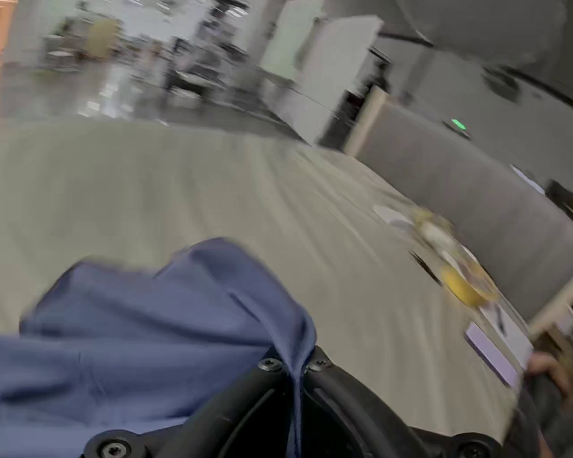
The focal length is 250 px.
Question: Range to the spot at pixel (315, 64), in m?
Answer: Roughly 2.915 meters.

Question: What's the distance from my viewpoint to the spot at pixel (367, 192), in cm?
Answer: Roughly 83.8 centimeters.

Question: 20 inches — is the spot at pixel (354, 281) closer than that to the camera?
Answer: Yes.

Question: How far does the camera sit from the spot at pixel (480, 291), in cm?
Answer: Roughly 47.6 centimeters.

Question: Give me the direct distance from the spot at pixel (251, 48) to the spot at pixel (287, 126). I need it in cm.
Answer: Roughly 276.8 centimeters.

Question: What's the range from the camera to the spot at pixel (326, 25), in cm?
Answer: Roughly 275.3 centimeters.

